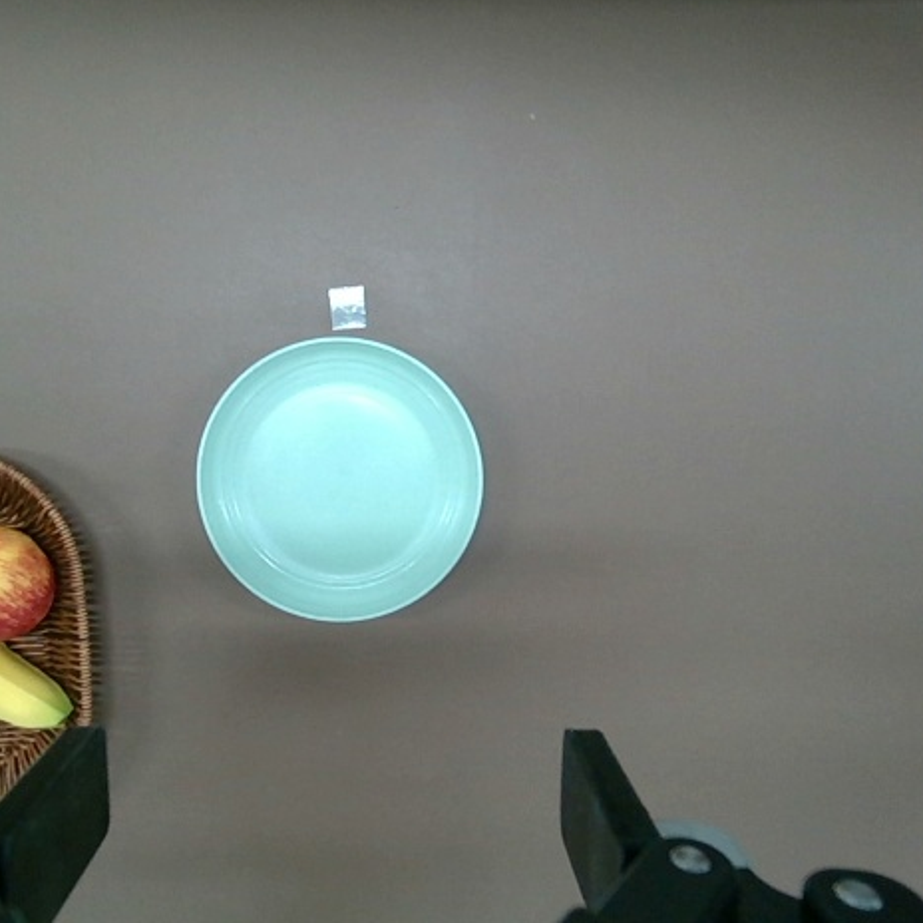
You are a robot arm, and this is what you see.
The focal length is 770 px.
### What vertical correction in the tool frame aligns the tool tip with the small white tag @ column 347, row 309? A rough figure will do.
13 cm up in the tool frame.

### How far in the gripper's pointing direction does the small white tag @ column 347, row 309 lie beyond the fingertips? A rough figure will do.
Approximately 39 cm.

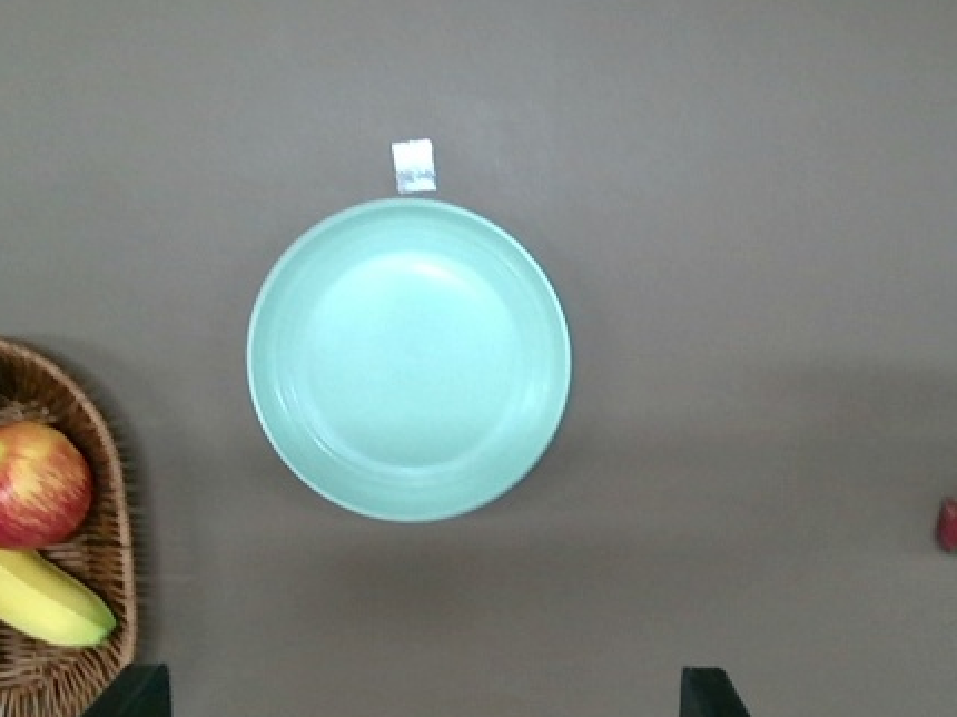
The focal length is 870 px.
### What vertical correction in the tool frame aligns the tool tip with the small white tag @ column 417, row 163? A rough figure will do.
15 cm up in the tool frame.

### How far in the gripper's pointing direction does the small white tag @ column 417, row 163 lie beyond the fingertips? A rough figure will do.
Approximately 38 cm.

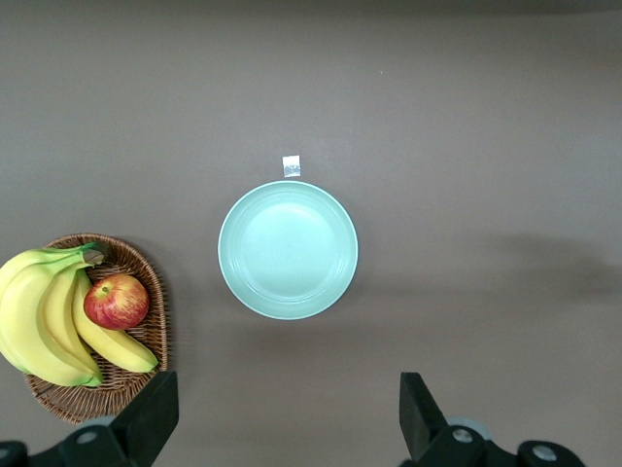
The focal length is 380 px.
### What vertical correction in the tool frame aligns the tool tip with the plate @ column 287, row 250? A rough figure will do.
1 cm up in the tool frame.

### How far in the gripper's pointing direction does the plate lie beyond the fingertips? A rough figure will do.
Approximately 39 cm.

